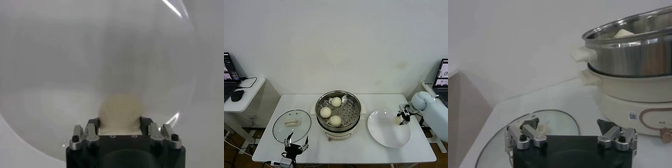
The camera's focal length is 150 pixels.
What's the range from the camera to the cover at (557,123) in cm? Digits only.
45.2

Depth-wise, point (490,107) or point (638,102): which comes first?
point (638,102)

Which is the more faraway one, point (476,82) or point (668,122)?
point (476,82)

